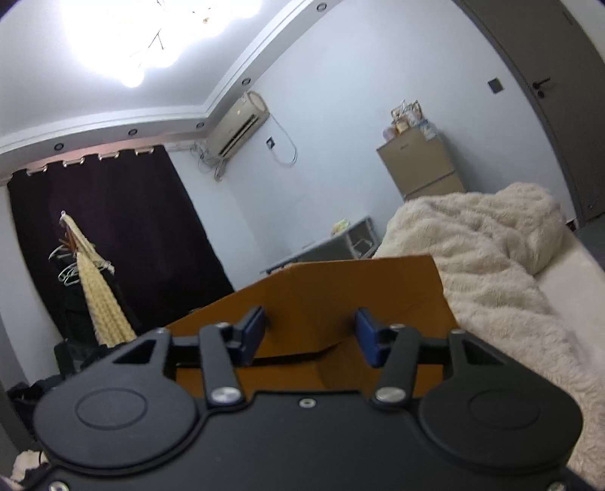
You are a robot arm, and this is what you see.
Quick one: depth of pixel <259, 273>?
Answer:
~2.47 m.
Q: distance between pixel <76, 287> and pixel <275, 247>?
Answer:
~1.69 m.
Less than 5 m from the camera: is that where pixel <275, 247> is?
Answer:
Yes.
Camera distance of pixel <76, 287>?
Answer:
~1.07 m.
i need the depth for pixel <117, 62>
Answer:
~1.19 m.
Less than 0.9 m from the camera: is that where pixel <330, 209> is?
Answer:
No.
How far from pixel <259, 273> is pixel <330, 209>?
Answer:
~0.89 m.
Distance of pixel <130, 157> from the lens?
Answer:
~1.88 m.
